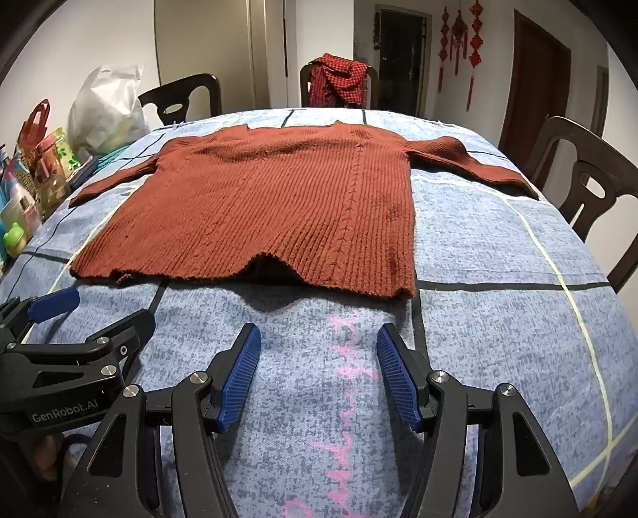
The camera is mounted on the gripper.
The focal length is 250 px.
**Between the spot at (290, 296) and the spot at (389, 442), what's closest to the camera?**
spot at (389, 442)

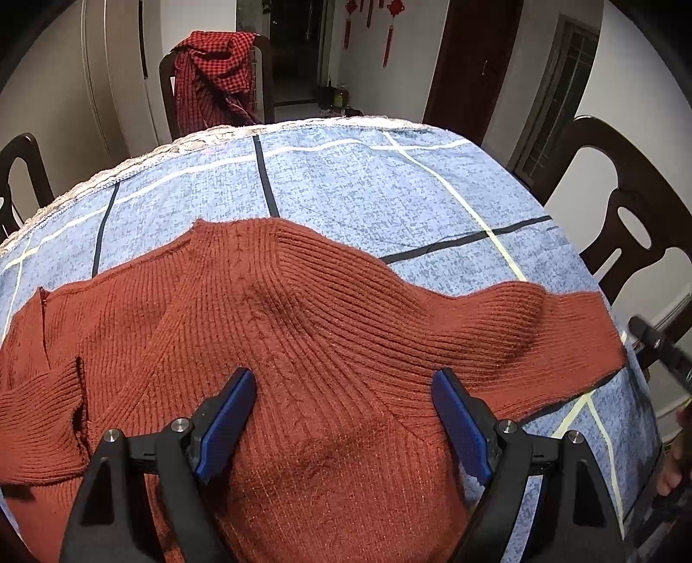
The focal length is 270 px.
**Between the spot at (517, 147) and the spot at (181, 334), what's closest to the camera?**
spot at (181, 334)

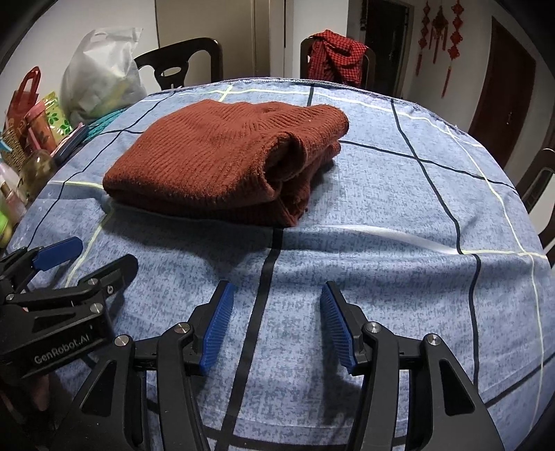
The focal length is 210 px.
**Between the spot at (425, 83) and the spot at (121, 172), what's closest to the camera?**
spot at (121, 172)

